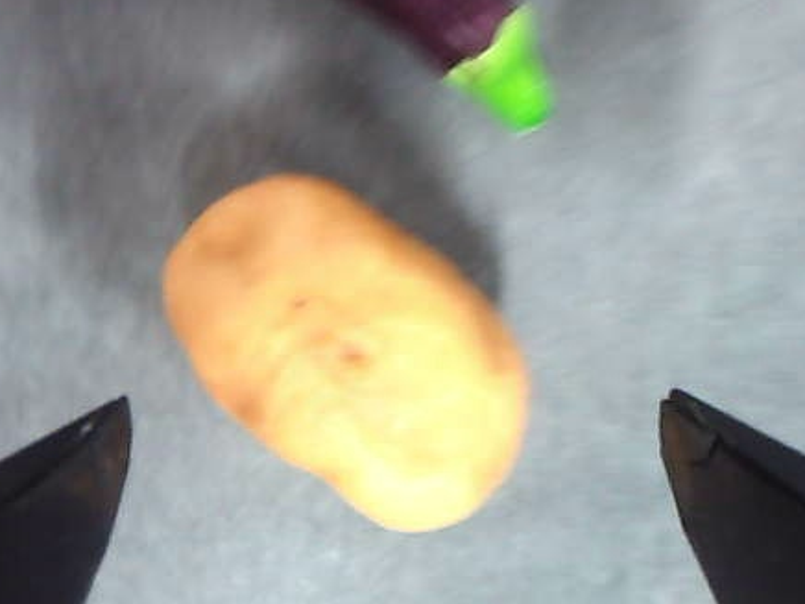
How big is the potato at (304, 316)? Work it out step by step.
Real size ≈ 9.4 cm
Edge pixels: (184, 233), (512, 460)
Size in pixels = √((512 - 184)² + (460 - 233)²) = 399 px
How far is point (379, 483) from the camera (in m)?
0.186
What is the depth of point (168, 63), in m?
0.217
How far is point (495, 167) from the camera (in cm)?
23.7
